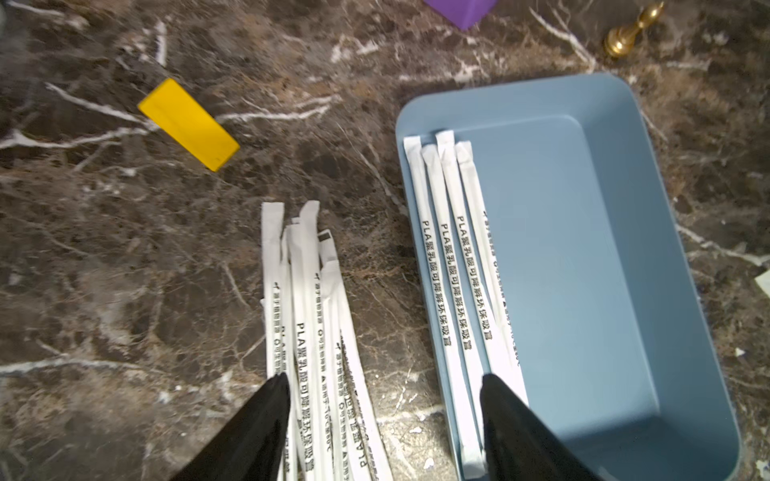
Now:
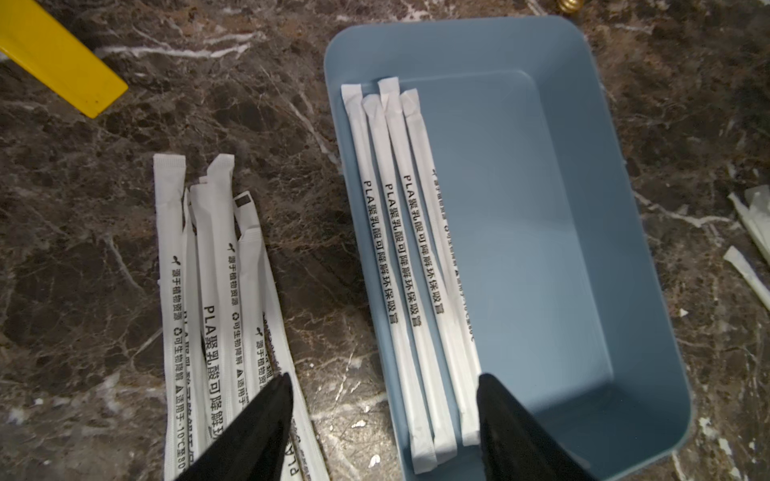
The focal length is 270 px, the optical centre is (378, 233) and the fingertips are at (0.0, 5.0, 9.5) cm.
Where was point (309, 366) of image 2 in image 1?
[374, 376]
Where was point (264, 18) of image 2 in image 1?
[340, 83]
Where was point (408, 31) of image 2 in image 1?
[467, 97]
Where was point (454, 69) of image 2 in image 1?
[505, 118]
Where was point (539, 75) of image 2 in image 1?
[585, 119]
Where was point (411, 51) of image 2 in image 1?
[468, 109]
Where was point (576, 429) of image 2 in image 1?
[619, 454]
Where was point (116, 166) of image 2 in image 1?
[230, 209]
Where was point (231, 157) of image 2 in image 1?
[317, 202]
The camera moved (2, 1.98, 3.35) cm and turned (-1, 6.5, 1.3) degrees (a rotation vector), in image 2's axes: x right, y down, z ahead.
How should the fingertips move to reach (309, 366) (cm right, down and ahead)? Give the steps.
In image 1: (374, 376)
Lens distortion: small
Without the rotation = (374, 376) rotated by (1, -6.5, -1.3) degrees = (347, 371)
Parallax in x = 347 - 309 = 38 px
Pixels from centre = 347 - 378 = -31 px
Depth = (focal length × move right - pixels from centre × move ahead) / parallax = (270 × 2 - (-31) × 3.35) / 38 = (540 - (-103.85)) / 38 = 643.85 / 38 = 16.9 cm
Right of the camera ≈ -4.3 cm
Down from the camera ≈ 7.8 cm
From the fingertips = (right, down, depth) - fingertips = (-4.3, 7.8, 16.9) - (0.0, 5.0, 9.5) = (-4.3, 2.8, 7.4) cm
Would closing now pinch that exact spot? no
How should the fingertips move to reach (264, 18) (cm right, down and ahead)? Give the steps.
In image 1: (340, 83)
Lens distortion: small
Without the rotation = (340, 83) rotated by (1, -6.5, -1.3) degrees = (304, 74)
Parallax in y = 74 - 18 = 56 px
Pixels from centre = 74 - 233 = -159 px
Depth = (focal length × move down - pixels from centre × move ahead) / parallax = (270 × 1.98 - (-159) × 3.35) / 56 = (534.6 - (-532.65)) / 56 = 1067.25 / 56 = 19.1 cm
Right of the camera ≈ -8.1 cm
Down from the camera ≈ -14.3 cm
From the fingertips = (right, down, depth) - fingertips = (-8.1, -14.3, 19.1) - (0.0, 5.0, 9.5) = (-8.1, -19.3, 9.6) cm
Would closing now pinch that exact spot? no
